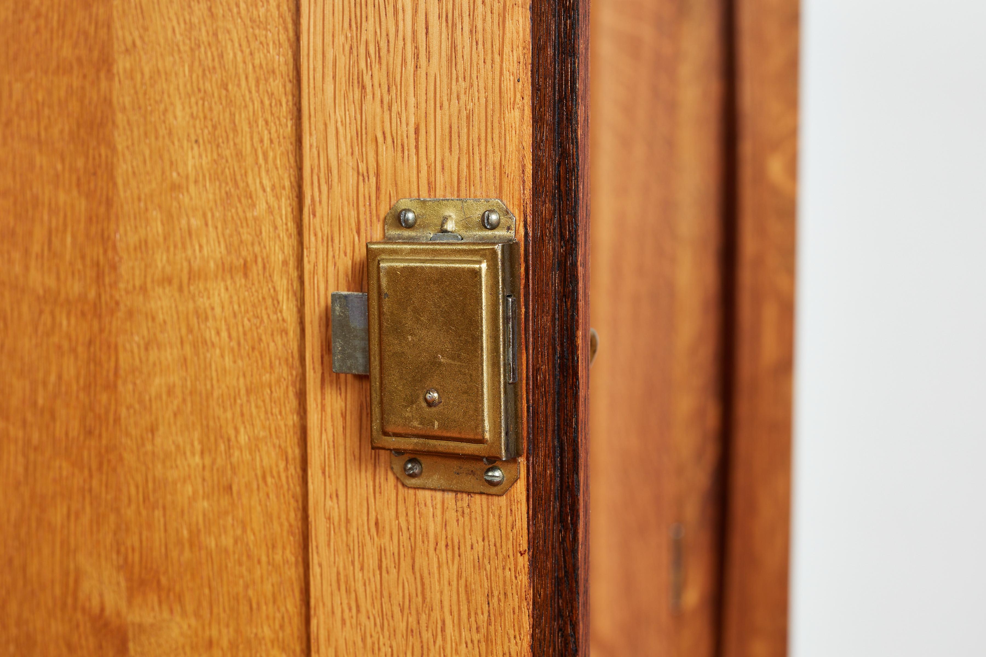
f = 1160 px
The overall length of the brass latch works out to 7.4 cm.
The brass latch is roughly 4.6 cm across.
